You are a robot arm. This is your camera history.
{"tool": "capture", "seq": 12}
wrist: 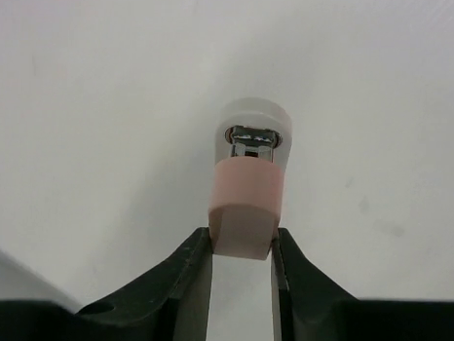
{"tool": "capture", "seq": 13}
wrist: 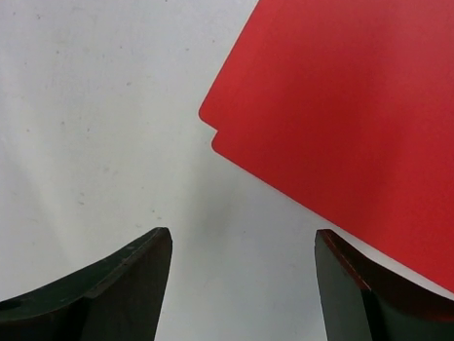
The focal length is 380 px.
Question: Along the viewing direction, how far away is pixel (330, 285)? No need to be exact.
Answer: Approx. 12 cm

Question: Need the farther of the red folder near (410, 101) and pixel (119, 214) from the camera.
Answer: Pixel (119, 214)

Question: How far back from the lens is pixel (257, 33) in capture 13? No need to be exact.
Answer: Approx. 21 cm

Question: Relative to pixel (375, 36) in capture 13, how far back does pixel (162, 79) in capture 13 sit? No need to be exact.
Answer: Approx. 4 cm

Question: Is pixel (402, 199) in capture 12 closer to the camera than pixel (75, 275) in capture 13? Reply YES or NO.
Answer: NO

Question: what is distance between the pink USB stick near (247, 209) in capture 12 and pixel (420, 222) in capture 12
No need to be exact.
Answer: Approx. 19 cm

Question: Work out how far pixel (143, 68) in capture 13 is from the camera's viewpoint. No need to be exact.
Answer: Approx. 24 cm

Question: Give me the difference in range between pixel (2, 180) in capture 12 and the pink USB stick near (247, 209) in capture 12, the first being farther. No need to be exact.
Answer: Approx. 20 cm

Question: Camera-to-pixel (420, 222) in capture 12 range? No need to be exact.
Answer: Approx. 26 cm

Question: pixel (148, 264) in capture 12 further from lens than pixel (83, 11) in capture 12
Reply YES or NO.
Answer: YES

